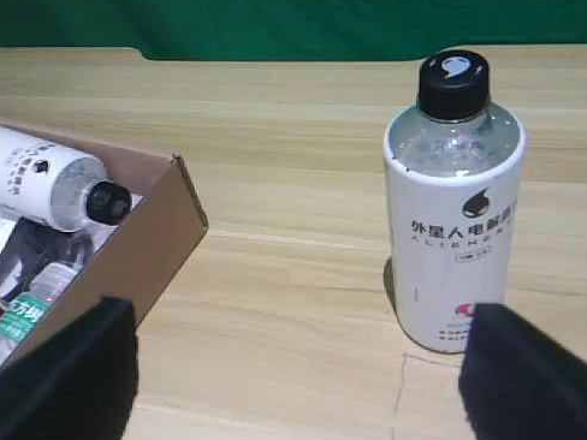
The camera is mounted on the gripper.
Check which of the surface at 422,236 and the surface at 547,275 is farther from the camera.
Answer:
In this photo, of the surface at 422,236 and the surface at 547,275, the more distant one is the surface at 547,275.
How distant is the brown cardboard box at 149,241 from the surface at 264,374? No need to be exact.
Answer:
A string stretched from the surface at 264,374 to the brown cardboard box at 149,241 would measure 121 mm.
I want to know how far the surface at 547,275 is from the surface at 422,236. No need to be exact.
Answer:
A straight line from the surface at 547,275 to the surface at 422,236 would be 148 mm long.
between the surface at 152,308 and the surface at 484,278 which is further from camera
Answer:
Of the surface at 152,308 and the surface at 484,278, the one with the larger depth is the surface at 152,308.
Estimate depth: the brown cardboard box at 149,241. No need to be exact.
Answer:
The distance from the camera to the brown cardboard box at 149,241 comes out to 412 mm.
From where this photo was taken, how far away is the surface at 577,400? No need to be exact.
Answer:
The camera sees the surface at 577,400 at a depth of 82 mm.
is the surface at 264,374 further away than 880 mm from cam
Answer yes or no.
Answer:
no
